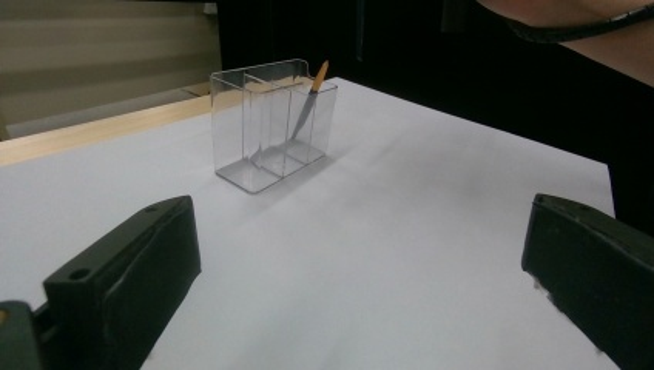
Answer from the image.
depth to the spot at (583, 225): 6.9 centimeters
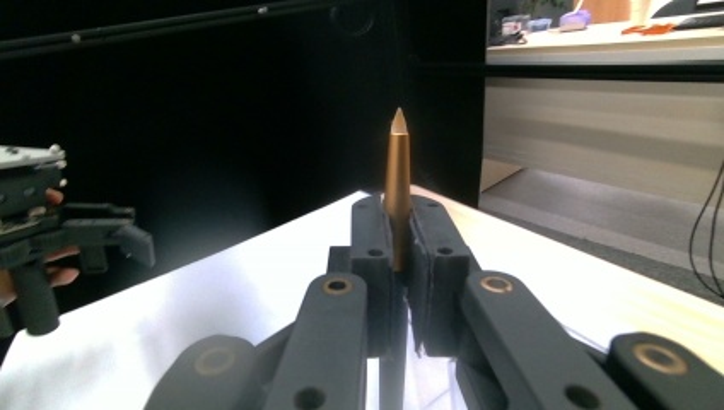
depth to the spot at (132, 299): 46.4 centimeters
